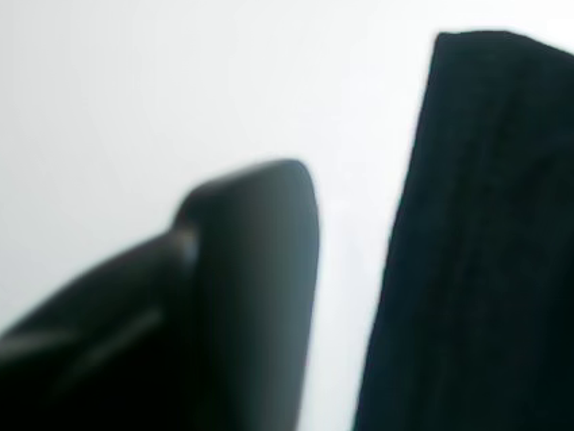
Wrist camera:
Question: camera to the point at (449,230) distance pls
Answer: ~111mm.

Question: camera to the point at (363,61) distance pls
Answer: ~146mm.

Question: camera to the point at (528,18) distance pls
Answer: ~138mm.

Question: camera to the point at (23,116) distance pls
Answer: ~164mm.

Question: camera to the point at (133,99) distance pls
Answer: ~159mm.

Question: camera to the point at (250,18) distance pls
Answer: ~156mm.

